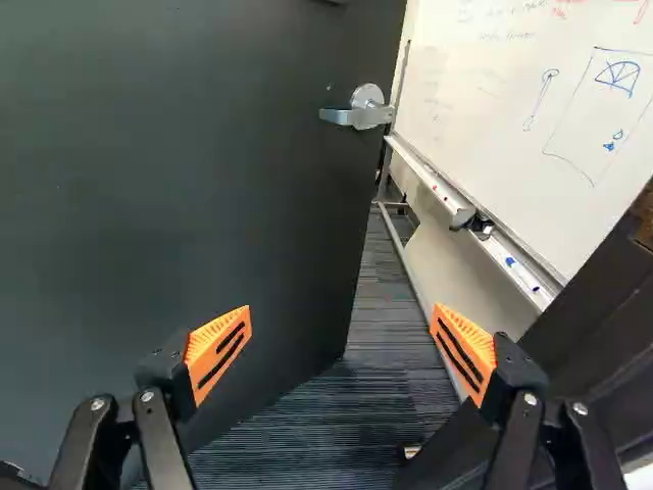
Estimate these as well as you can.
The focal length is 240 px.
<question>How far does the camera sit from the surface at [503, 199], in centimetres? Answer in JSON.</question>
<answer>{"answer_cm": 77}</answer>
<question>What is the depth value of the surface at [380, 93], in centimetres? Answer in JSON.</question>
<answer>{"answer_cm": 49}</answer>
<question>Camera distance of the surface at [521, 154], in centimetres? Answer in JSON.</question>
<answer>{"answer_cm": 70}</answer>
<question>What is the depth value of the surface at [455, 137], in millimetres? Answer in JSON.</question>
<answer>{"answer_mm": 1036}</answer>
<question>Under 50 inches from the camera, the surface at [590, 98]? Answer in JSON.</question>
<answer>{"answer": true}</answer>
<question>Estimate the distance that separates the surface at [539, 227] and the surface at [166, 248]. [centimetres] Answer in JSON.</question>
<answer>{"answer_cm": 88}</answer>
